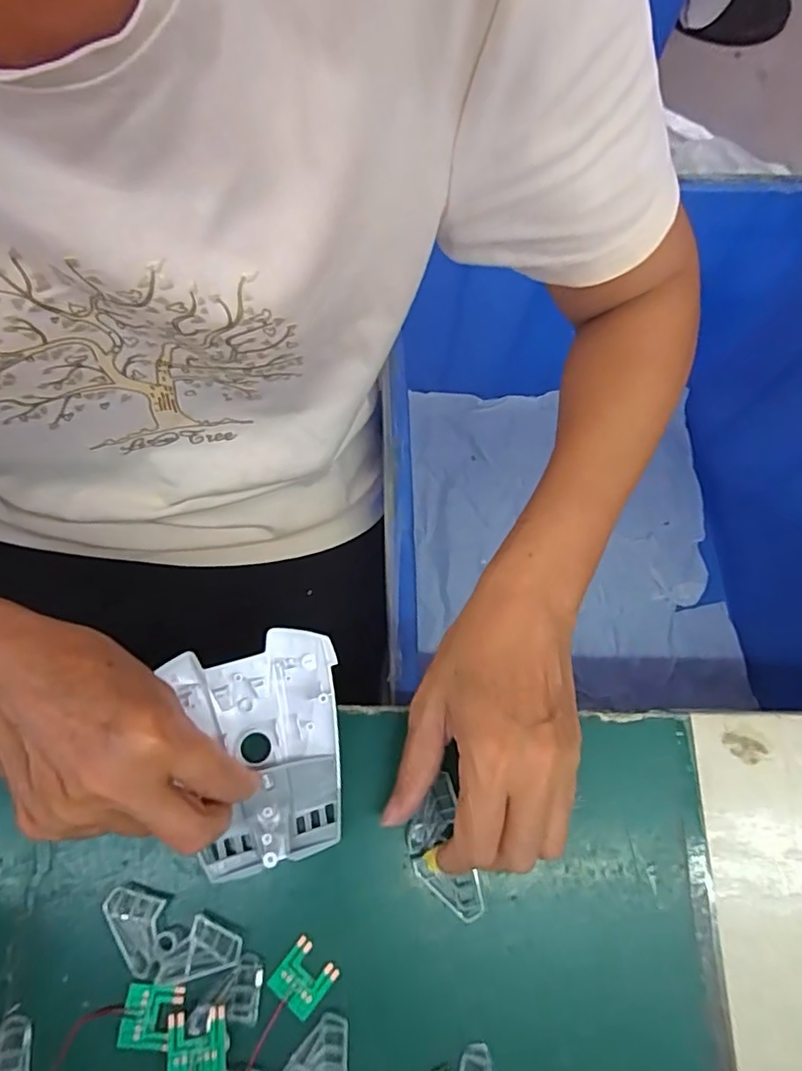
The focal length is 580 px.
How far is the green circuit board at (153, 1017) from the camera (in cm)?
27.0
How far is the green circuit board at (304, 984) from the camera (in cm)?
27.8
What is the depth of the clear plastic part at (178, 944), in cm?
27.8
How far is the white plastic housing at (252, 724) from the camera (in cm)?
30.2
